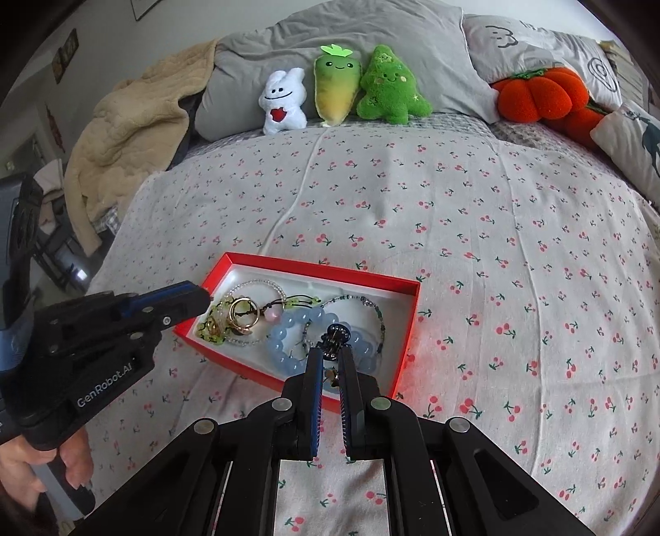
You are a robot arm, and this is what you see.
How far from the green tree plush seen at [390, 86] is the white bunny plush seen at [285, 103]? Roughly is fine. 24 cm.
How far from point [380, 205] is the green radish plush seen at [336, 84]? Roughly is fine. 37 cm.
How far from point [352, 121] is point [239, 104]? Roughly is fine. 34 cm.
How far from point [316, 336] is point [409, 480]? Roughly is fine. 13 cm.
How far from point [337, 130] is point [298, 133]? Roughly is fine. 8 cm.
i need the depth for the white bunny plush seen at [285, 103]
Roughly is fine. 47 cm.
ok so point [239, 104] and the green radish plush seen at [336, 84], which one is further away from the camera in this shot Point [239, 104].
